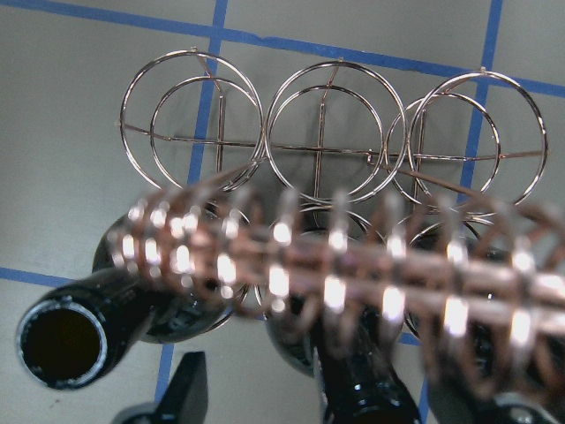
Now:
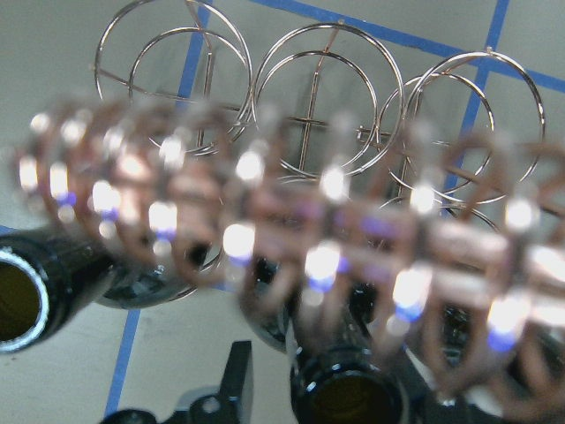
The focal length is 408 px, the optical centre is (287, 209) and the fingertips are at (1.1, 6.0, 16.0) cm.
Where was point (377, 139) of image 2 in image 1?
[386, 160]
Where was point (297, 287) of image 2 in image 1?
[320, 312]
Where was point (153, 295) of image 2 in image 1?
[188, 328]
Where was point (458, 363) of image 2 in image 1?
[485, 370]
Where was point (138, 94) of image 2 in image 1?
[158, 141]
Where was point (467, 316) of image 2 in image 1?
[487, 329]
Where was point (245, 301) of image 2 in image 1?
[282, 325]
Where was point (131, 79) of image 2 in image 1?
[151, 129]
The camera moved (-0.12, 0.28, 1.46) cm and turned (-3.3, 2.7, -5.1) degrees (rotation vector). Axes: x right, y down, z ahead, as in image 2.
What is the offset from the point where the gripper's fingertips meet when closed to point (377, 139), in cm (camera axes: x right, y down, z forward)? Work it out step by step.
Same point in image 1: (386, 160)
Lens distortion: small
Without the rotation = (386, 160) rotated by (3.3, -2.7, 5.1) degrees = (372, 145)
Shift in y = 145 - 139 = 6 px, too small to triangulate
Depth by eye ≈ 33.7 cm
Right of the camera = (x - centre x) × depth / focal length = (377 - 287) × 33.7 / 408 = 7.4 cm
Down from the camera = (y - centre y) × depth / focal length = (139 - 209) × 33.7 / 408 = -5.8 cm
Offset = (right, down, depth) - fingertips = (7.4, -5.8, 33.7) - (1.1, 6.0, 16.0) = (6.3, -11.8, 17.7) cm
Would the fingertips close on that exact spot? no
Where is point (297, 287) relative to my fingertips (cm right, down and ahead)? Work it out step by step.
Same point in image 1: (320, 312)
Lens distortion: small
Without the rotation = (320, 312) rotated by (3.3, -2.7, 5.1) degrees = (292, 289)
Shift in x = 292 - 297 = -5 px, too small to triangulate
Depth by eye ≈ 17.4 cm
Right of the camera = (x - centre x) × depth / focal length = (297 - 287) × 17.4 / 408 = 0.4 cm
Down from the camera = (y - centre y) × depth / focal length = (287 - 209) × 17.4 / 408 = 3.3 cm
Offset = (right, down, depth) - fingertips = (0.4, 3.3, 17.4) - (1.1, 6.0, 16.0) = (-0.7, -2.7, 1.4) cm
Would the fingertips close on that exact spot? no
